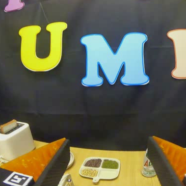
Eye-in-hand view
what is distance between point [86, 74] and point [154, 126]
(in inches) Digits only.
19
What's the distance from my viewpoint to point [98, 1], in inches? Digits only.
28
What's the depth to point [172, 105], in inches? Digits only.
30
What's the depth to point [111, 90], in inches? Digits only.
32
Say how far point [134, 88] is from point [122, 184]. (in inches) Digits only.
20
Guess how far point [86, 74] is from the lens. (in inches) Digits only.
32
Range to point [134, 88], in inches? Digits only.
31
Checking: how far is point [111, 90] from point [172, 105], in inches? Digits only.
13
